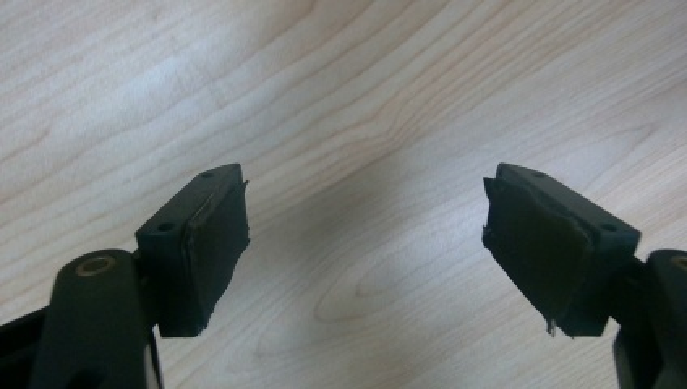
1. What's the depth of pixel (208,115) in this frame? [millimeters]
about 152 mm
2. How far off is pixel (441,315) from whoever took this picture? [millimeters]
about 157 mm
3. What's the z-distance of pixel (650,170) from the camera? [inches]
about 6.2 in
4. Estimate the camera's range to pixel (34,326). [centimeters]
about 6.2 cm
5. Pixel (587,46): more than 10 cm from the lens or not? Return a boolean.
true
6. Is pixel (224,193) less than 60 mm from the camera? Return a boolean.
false
